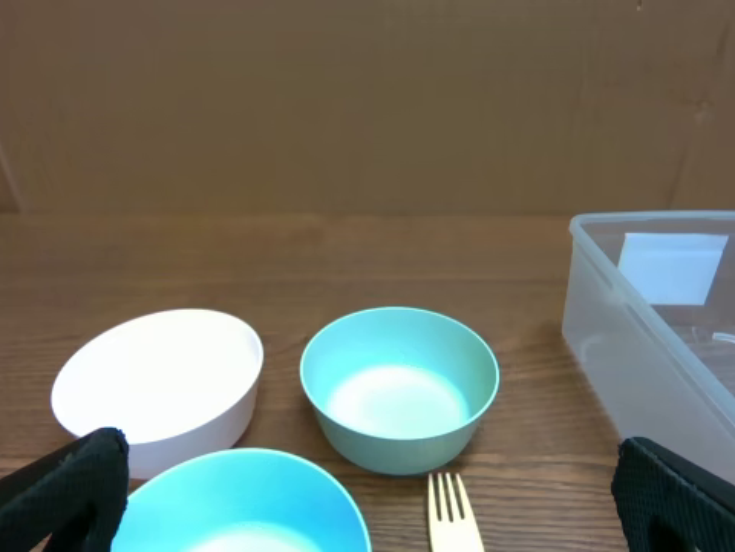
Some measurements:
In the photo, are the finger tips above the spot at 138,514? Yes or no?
yes
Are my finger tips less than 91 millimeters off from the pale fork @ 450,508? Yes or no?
no
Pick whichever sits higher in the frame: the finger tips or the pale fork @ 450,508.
the finger tips
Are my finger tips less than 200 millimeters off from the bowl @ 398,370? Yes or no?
no
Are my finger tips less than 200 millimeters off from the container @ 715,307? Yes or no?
no
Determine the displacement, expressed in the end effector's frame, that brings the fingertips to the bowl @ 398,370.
17 millimeters to the right, then 143 millimeters down, then 219 millimeters forward
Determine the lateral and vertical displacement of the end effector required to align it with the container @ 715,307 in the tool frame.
278 millimeters to the right, then 127 millimeters down
